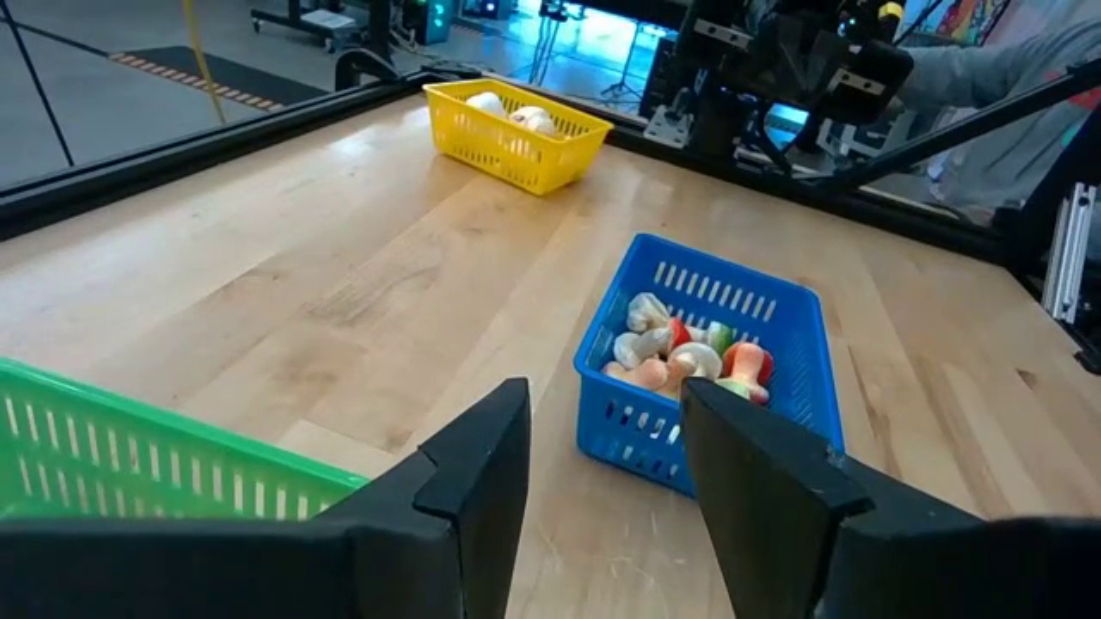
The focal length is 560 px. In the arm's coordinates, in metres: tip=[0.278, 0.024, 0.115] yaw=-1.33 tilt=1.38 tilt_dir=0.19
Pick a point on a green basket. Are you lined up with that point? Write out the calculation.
Green basket: pixel (105, 456)
Spot straight below the gripper: below the picture
Offset right in the picture ≈ -0.135 m
Offset up in the picture ≈ 0.041 m
Picture right, in the arm's axes = (cos(yaw), sin(yaw)) = (cos(-1.33), sin(-1.33)) = (0.238, -0.971)
Picture up, in the arm's axes = (-sin(yaw), cos(yaw)) = (0.971, 0.238)
Move = offset right * picture right + offset up * picture up = -0.135 * (0.238, -0.971) + 0.041 * (0.971, 0.238) = (0.008, 0.141) m
New position = tip + move = (0.278, 0.024) + (0.008, 0.141) = (0.286, 0.165) m
Distance to move = sqrt(0.008^2 + 0.141^2) = 0.141 m
Lined up (within 0.02 m)? 0.141 >= 0.02, so no
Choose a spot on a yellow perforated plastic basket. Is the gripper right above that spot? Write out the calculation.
Yellow perforated plastic basket: pixel (534, 160)
Spot straight below the gripper: below the picture
Offset right in the picture ≈ -0.013 m
Offset up in the picture ≈ 0.408 m
Picture right, in the arm's axes = (cos(yaw), sin(yaw)) = (cos(-1.33), sin(-1.33)) = (0.238, -0.971)
Picture up, in the arm's axes = (-sin(yaw), cos(yaw)) = (0.971, 0.238)
Move = offset right * picture right + offset up * picture up = -0.013 * (0.238, -0.971) + 0.408 * (0.971, 0.238) = (0.393, 0.110) m
New position = tip + move = (0.278, 0.024) + (0.393, 0.110) = (0.671, 0.134) m
Distance to move = sqrt(0.393^2 + 0.110^2) = 0.408 m
Lined up (within 0.02 m)? 0.408 >= 0.02, so no
